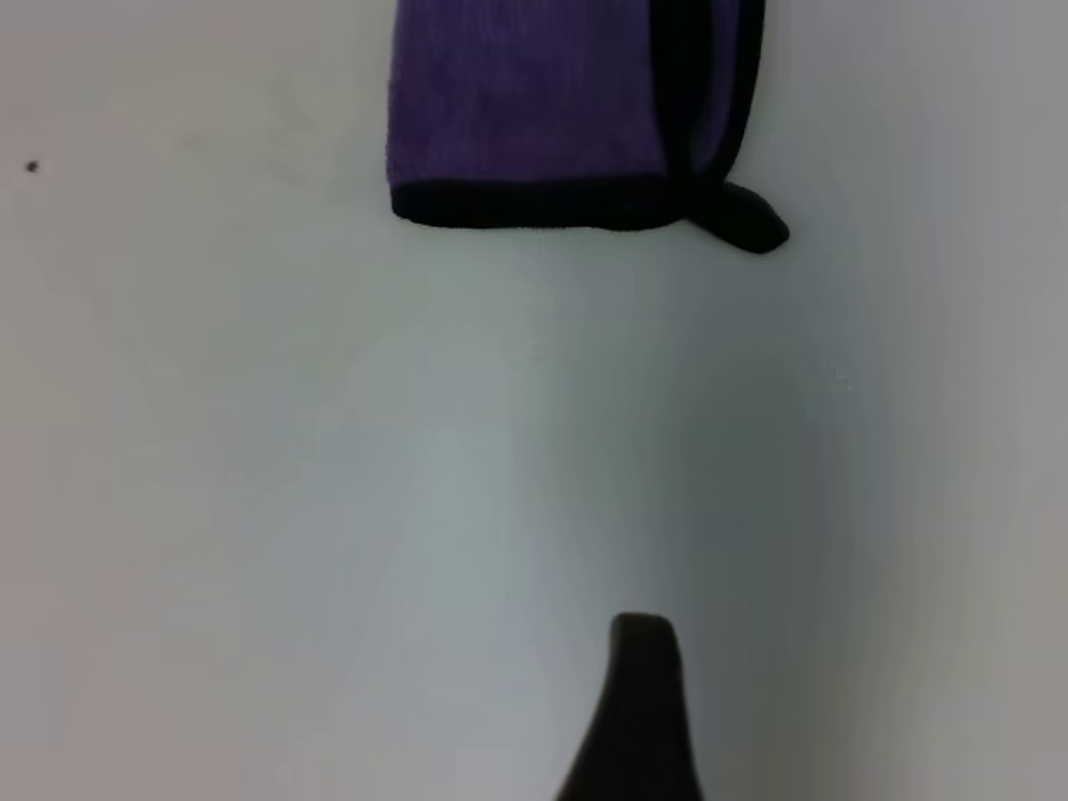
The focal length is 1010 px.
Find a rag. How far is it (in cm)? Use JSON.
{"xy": [534, 100], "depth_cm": 32.9}
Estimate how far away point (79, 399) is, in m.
0.343
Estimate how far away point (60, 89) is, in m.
0.346
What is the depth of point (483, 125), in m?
0.329
